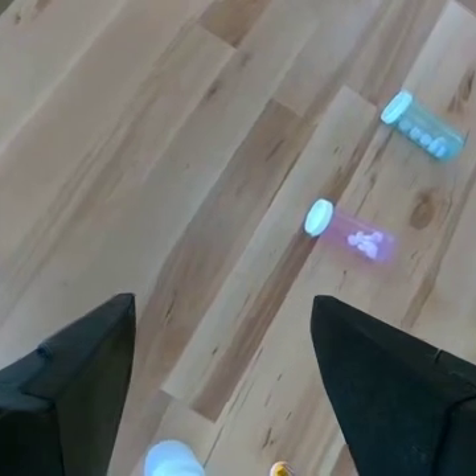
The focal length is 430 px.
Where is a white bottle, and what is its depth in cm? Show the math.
Position in the image: (165, 456)
Opposite edges: (146, 458), (195, 458)
Size in pixels = 195 - 146 = 49 px
Real size ≈ 3.2 cm
Depth = focal length · real size / size in pixels = 430 · 3.2 / 49 = 28.1 cm
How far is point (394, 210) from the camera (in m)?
0.341
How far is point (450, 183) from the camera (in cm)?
35.4
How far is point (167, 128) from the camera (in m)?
0.320
